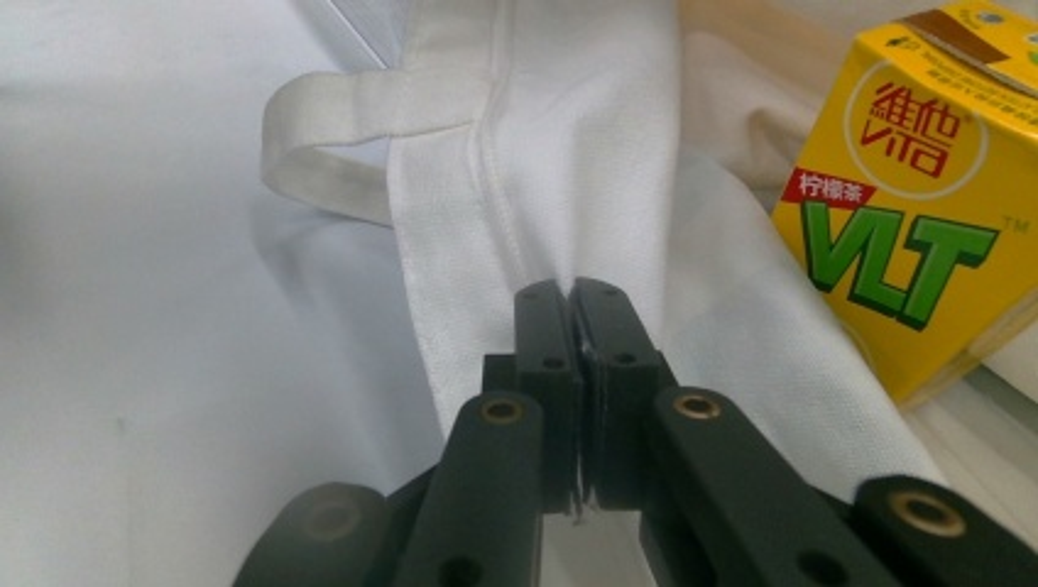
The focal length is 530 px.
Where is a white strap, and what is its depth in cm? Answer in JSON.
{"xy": [329, 108], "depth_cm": 19.2}
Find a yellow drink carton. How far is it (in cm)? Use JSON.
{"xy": [907, 214], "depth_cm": 13.9}
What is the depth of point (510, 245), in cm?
15.0
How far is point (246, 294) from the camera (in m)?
0.199
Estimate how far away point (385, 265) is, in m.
0.213
